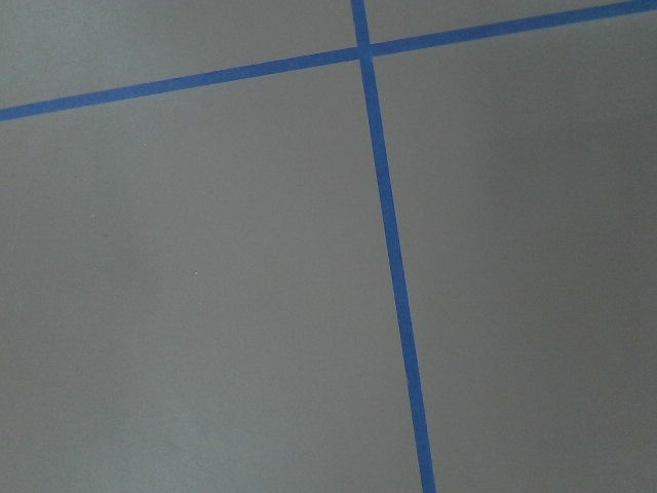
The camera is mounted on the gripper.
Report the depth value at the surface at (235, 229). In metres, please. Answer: Approx. 0.373 metres.
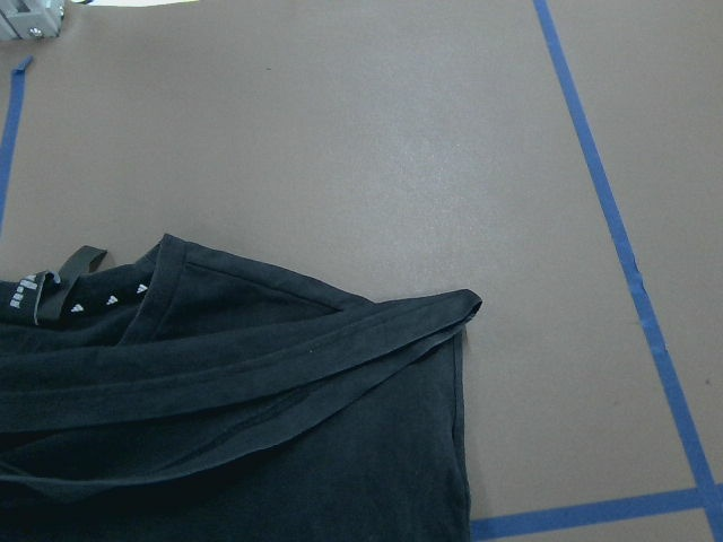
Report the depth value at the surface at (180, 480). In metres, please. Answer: Approx. 0.273 metres.
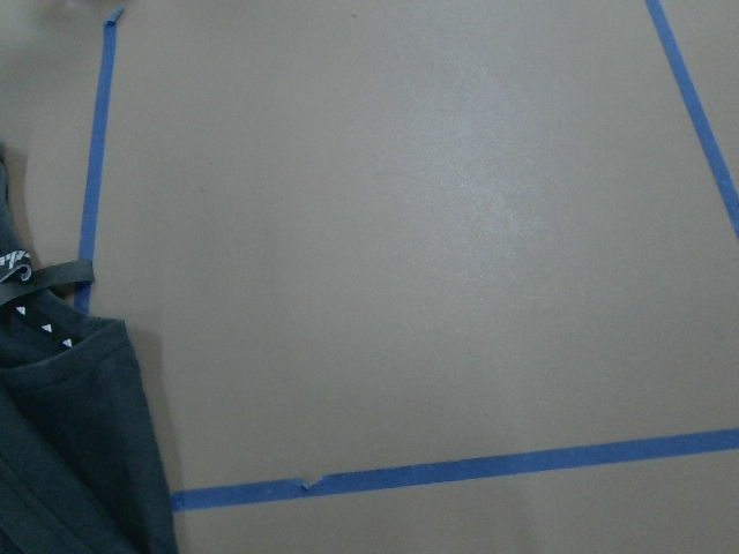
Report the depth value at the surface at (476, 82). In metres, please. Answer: Approx. 0.368 metres.
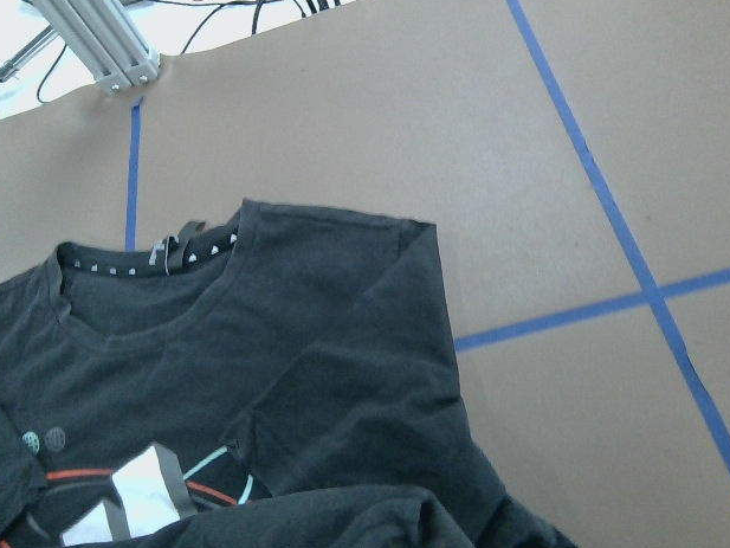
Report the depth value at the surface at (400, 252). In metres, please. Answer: Approx. 0.426 metres.
